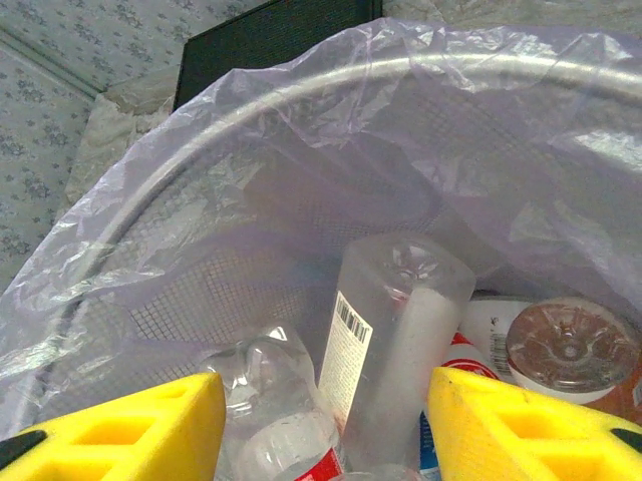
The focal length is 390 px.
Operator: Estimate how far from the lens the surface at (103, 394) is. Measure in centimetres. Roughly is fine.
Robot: 17 centimetres
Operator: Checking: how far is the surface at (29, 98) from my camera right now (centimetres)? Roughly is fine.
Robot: 74 centimetres
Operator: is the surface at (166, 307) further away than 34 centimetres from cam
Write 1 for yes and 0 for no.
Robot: 0
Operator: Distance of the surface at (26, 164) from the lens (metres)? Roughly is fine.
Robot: 0.74 metres
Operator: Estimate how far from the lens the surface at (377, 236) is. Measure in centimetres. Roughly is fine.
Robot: 20 centimetres
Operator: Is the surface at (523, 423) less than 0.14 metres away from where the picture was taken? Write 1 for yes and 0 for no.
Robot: 1
